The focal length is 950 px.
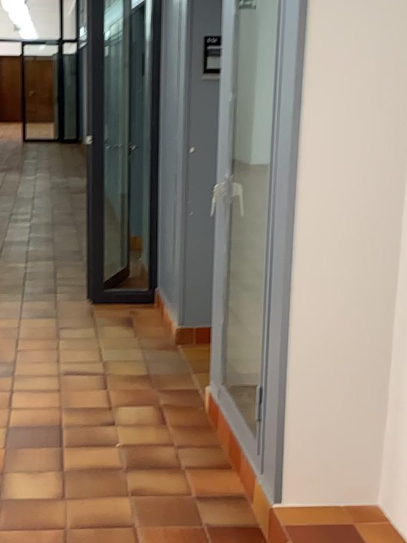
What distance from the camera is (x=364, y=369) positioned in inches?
131

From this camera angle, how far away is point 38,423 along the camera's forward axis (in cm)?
429

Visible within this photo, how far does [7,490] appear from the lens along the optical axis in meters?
3.61

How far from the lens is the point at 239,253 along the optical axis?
3.72m

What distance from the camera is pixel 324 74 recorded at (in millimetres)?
3112

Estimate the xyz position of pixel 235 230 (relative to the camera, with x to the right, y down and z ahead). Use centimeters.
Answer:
(12, -16, 376)

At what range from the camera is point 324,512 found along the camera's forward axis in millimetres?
3362

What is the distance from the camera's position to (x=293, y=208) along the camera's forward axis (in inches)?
126

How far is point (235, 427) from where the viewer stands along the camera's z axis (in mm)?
4059

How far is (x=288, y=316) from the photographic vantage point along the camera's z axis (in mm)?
3232

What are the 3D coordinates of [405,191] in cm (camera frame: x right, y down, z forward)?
(65, -26, 316)
